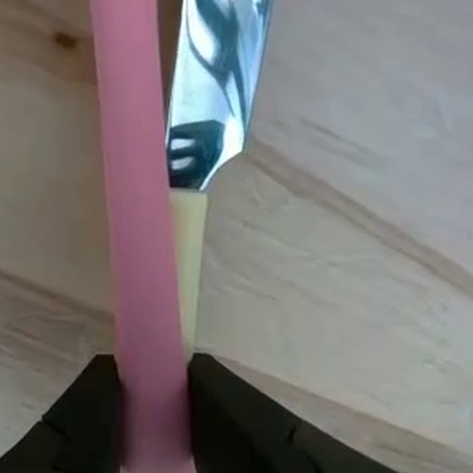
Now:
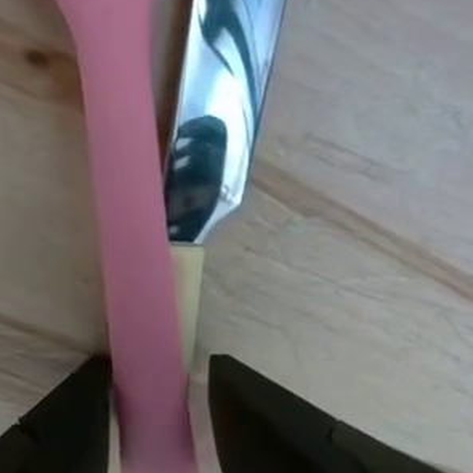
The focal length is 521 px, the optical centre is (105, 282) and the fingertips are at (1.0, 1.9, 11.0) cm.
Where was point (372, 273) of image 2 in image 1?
[357, 251]
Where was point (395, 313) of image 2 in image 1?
[375, 289]
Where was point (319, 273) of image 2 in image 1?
[309, 249]
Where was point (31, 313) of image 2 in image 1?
[49, 278]
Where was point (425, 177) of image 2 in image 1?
[406, 163]
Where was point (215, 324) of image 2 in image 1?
[212, 294]
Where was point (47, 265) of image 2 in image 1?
[64, 234]
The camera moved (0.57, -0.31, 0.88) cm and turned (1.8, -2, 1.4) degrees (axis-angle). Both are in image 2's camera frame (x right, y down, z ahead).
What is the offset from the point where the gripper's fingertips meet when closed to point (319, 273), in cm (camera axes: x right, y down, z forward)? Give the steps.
Same point in image 1: (309, 249)
Lens distortion: small
Corrected for the turn = (309, 249) rotated by (-1.8, 2, -1.4) degrees = (329, 260)
Disparity in y = 260 - 273 = -13 px
Pixels from centre = 260 - 282 = -22 px
Depth = (focal length * move down - pixels from centre * move ahead) / disparity = (521 * (-0.31) - (-22) * 0.88) / (-13) = (-161.51 - (-19.36)) / (-13) = -142.15 / (-13) = 10.9 cm
Right of the camera = (x - centre x) * depth / focal length = (319 - 105) * 10.9 / 521 = 4.5 cm
Down from the camera = (y - centre y) * depth / focal length = (273 - 282) * 10.9 / 521 = -0.2 cm
From the fingertips = (right, down, depth) - fingertips = (4.5, -0.2, 10.9) - (1.0, 1.9, 11.0) = (3.5, -2.1, -0.1) cm
Between the fingers? no
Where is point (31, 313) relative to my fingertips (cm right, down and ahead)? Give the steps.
Same point in image 1: (49, 278)
Lens distortion: small
Corrected for the turn = (49, 278) rotated by (-1.8, 2, -1.4) degrees = (67, 296)
Disparity in x = 67 - 31 = 36 px
Pixels from centre = 67 - 105 = -38 px
Depth = (focal length * move right - pixels from centre * move ahead) / disparity = (521 * 0.57 - (-38) * 0.88) / 36 = (296.97 - (-33.44)) / 36 = 330.41 / 36 = 9.2 cm
Right of the camera = (x - centre x) * depth / focal length = (31 - 105) * 9.2 / 521 = -1.3 cm
Down from the camera = (y - centre y) * depth / focal length = (313 - 282) * 9.2 / 521 = 0.5 cm
From the fingertips = (right, down, depth) - fingertips = (-1.3, 0.5, 9.2) - (1.0, 1.9, 11.0) = (-2.3, -1.4, -1.8) cm
Between the fingers? no
